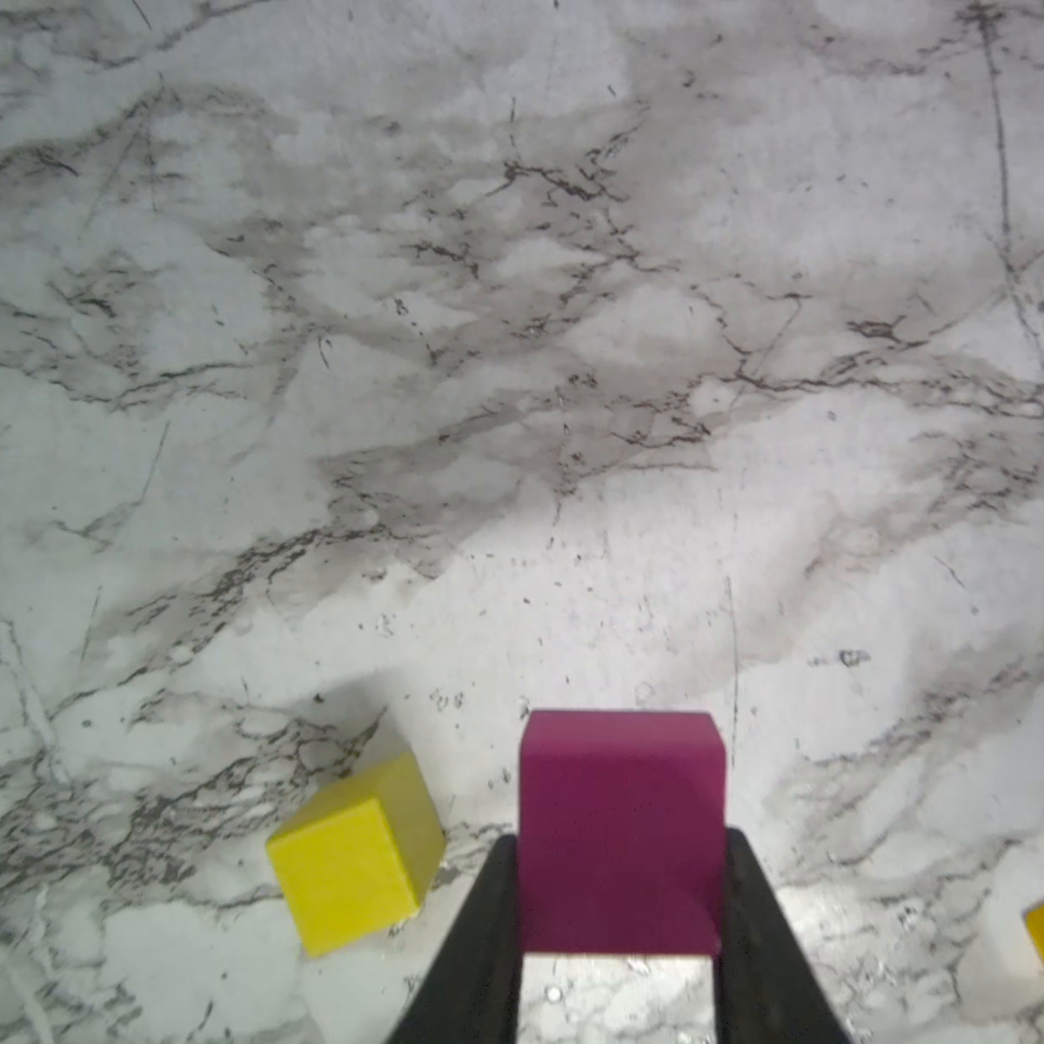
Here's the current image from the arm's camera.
Operator: Which way should I push the magenta cube near column 619, row 773 to get it farther from the yellow cube near column 358, row 850: left or right, from the camera's view?
1. left 2. right
Robot: 2.
Operator: Would a right-to-left scan of this photo reach the yellow cube near column 358, row 850 before the magenta cube near column 619, row 773?
1. yes 2. no
Robot: 2.
Operator: If this photo were converted to a disparity image with closer points shown lighter, which would be darker, the yellow cube near column 358, row 850 or the magenta cube near column 619, row 773?
1. the magenta cube 2. the yellow cube
Robot: 2.
